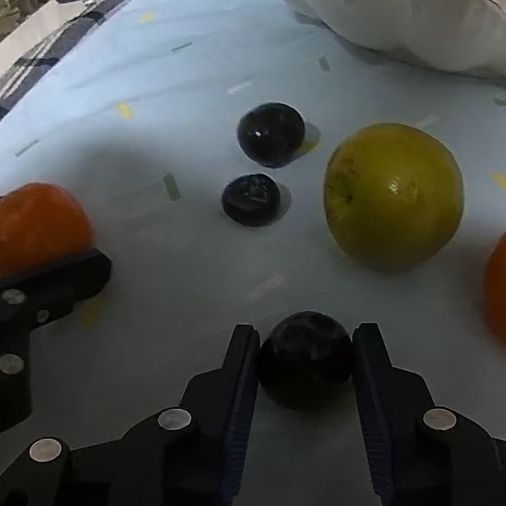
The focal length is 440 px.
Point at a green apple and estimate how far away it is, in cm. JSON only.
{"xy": [391, 186], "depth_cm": 12.7}
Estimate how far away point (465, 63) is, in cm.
19.3
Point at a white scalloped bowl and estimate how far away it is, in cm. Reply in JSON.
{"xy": [446, 13], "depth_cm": 16.1}
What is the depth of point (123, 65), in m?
0.24
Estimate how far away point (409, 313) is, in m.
0.14
